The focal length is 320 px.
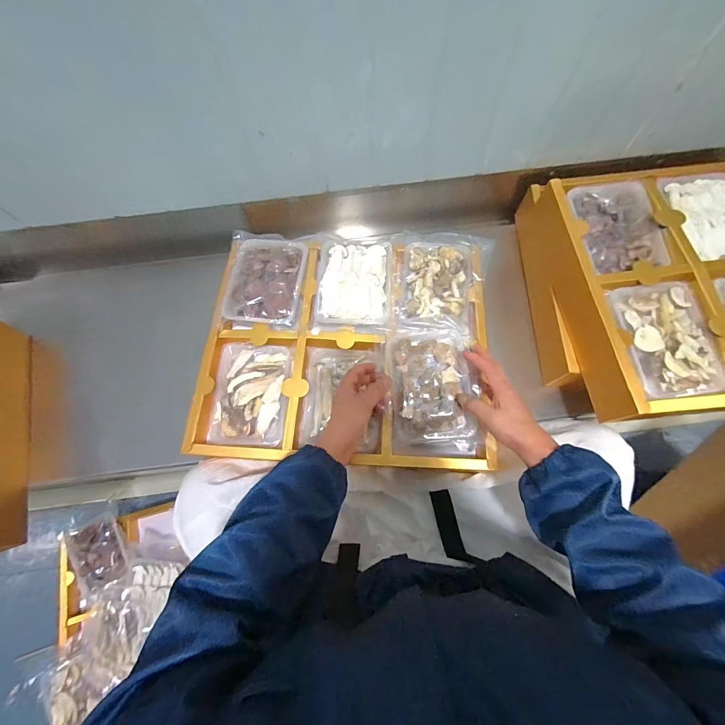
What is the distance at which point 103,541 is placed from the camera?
72.8 centimetres

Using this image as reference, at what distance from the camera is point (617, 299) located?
453 millimetres

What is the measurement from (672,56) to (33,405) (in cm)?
117.0

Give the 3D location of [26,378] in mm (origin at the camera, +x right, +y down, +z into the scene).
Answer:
(-605, 28, 583)

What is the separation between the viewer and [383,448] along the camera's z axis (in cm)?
46.9

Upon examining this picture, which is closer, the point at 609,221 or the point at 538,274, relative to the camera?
the point at 609,221

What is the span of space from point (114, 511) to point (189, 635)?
0.673 metres

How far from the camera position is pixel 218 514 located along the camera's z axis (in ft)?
1.498

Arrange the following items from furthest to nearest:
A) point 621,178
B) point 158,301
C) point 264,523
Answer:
point 158,301, point 621,178, point 264,523

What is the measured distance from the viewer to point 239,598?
290 millimetres

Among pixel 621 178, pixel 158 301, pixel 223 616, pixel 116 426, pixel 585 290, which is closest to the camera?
pixel 223 616

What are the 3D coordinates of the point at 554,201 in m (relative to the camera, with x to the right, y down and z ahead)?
(0.305, -0.257, 0.516)

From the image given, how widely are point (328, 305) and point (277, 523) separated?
334mm

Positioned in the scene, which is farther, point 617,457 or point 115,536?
point 115,536

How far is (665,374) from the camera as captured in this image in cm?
42.8

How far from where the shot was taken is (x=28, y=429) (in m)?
0.555

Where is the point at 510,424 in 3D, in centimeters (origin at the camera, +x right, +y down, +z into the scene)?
(17.4, 7.3, 38.1)

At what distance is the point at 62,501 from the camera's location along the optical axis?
2.694ft

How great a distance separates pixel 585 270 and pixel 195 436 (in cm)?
61.9

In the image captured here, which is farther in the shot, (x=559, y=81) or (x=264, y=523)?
(x=559, y=81)

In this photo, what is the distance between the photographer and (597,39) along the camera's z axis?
1.473 feet

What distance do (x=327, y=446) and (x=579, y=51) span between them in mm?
651

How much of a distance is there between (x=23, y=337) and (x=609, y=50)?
1064 millimetres
